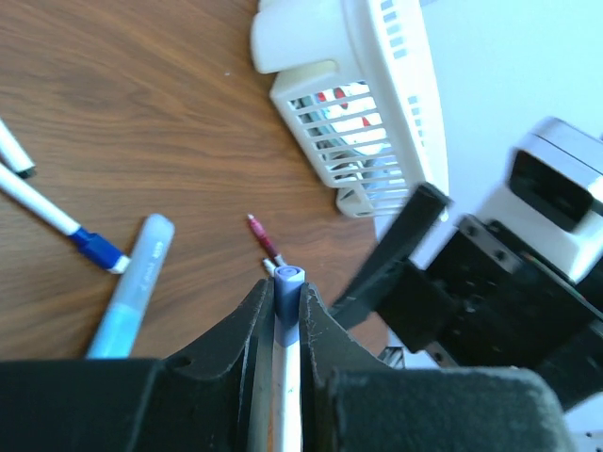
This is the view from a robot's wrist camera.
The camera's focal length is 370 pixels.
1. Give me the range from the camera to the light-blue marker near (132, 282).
Its depth is about 24.6 centimeters.
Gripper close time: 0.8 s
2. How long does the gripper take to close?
The gripper takes 0.8 s to close.
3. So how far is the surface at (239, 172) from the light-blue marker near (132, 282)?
approx 17.8 centimeters
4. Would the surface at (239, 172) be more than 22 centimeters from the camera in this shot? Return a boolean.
True
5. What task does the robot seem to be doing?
Picking up a marker
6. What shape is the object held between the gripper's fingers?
It is a long, thin cylinder.
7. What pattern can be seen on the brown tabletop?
Wood grain
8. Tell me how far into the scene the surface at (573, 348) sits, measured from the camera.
About 16.1 centimeters from the camera.
